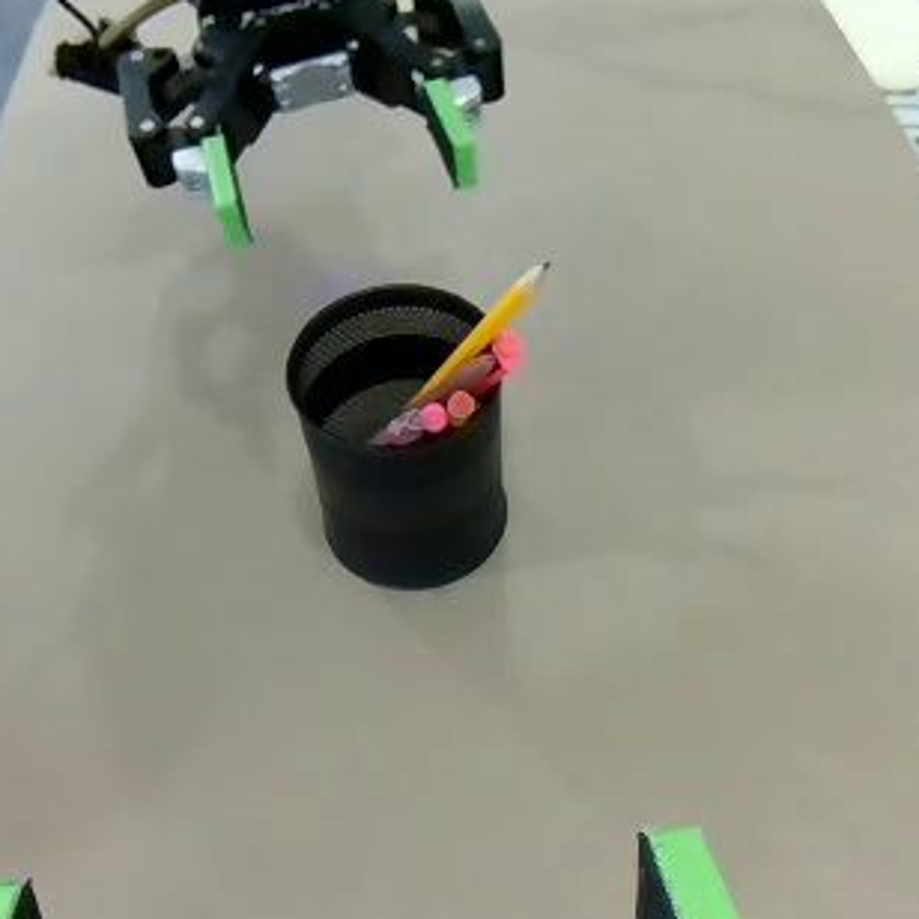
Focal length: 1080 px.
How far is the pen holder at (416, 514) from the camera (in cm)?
44.9
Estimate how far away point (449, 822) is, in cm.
40.9
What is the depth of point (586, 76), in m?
0.630
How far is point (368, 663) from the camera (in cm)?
44.8
